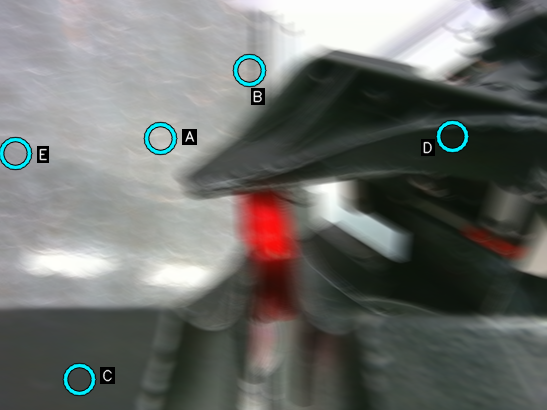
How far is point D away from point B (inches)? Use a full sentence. Point D and point B are 21.3 inches apart.
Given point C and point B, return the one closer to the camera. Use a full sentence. Between point C and point B, the one closer to the camera is point C.
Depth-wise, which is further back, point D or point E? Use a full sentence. Comparing point E and point D, the more distant object is point E.
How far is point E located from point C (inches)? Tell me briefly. Straight-line distance, point E to point C: 14.4 inches.
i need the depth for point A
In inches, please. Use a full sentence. Point A sits 16.6 inches from the camera.
